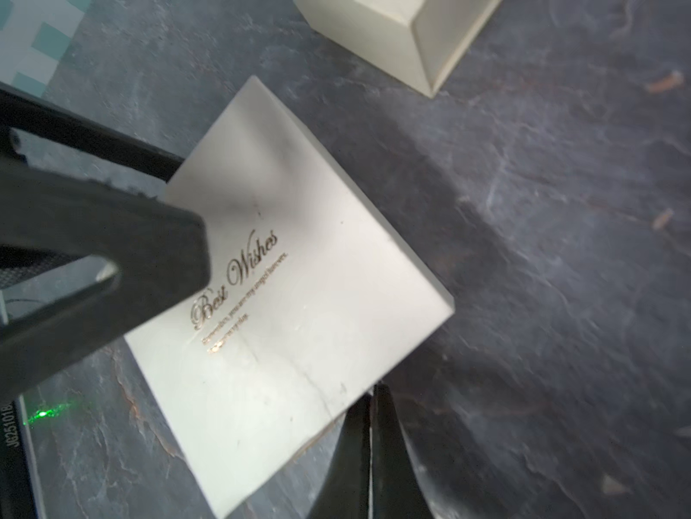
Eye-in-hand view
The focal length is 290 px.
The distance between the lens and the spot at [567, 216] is 88 mm.
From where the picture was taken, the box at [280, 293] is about 87 mm away.
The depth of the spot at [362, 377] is 77 mm.
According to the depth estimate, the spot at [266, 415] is 87 mm from the camera.
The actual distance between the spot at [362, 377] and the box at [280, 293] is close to 32 mm.
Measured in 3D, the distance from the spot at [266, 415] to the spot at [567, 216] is 109 mm.
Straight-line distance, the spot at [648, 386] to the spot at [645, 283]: 27 mm.
